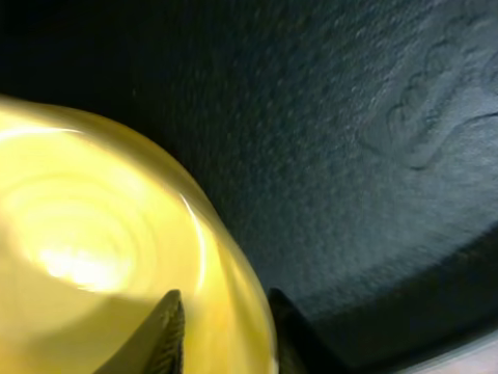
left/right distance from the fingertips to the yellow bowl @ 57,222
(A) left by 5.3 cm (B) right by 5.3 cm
A
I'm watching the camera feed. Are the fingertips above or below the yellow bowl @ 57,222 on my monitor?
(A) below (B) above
A
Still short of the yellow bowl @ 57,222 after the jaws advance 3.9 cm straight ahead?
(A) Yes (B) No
B
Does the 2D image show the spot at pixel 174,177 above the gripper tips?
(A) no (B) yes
B
